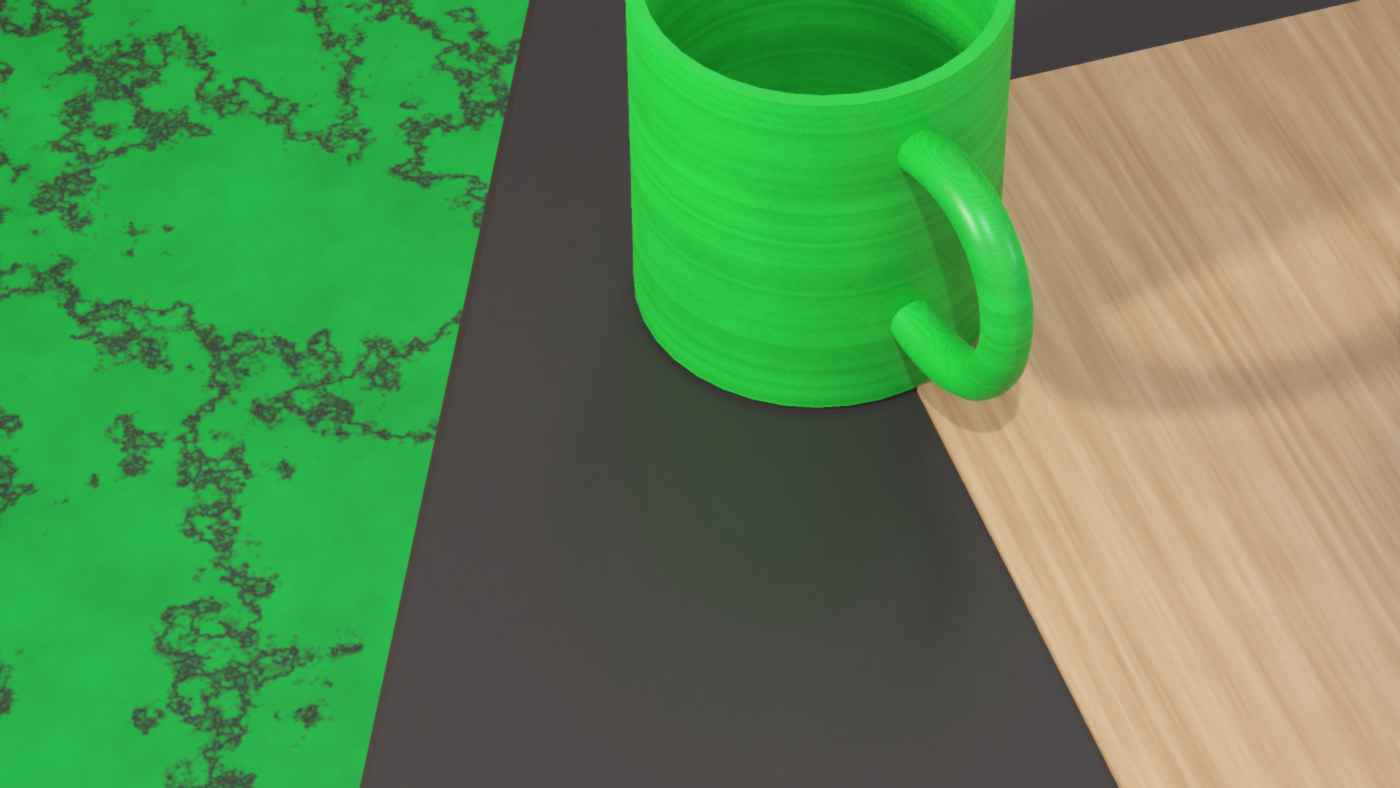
What's the camera depth reading for the mug at pixel 827,196?
A. 343 mm B. 166 mm C. 711 mm
Answer: C. 711 mm
What's the range from the camera to point 720,21?
A. 766 mm B. 500 mm
Answer: A. 766 mm
How distant is point 692,217 from the mug at pixel 827,196?
A. 16 mm B. 31 mm
Answer: B. 31 mm
How much distance separates the camera from point 491,158?
A. 3661 mm B. 1290 mm C. 2173 mm
Answer: C. 2173 mm
Is it the case that point 301,368 is closer to the camera than point 836,219?
A. No B. Yes
Answer: A. No
Give me the depth of point 510,34.
A. 3873 mm B. 2249 mm C. 6672 mm D. 11493 mm
Answer: B. 2249 mm
What is the distance between point 720,21 and point 1020,3, measured point to point?
A. 100 mm B. 61 mm C. 37 mm
Answer: A. 100 mm
Assess if point 1020,3 is at a larger distance from the camera than point 692,217.
A. Yes B. No
Answer: A. Yes
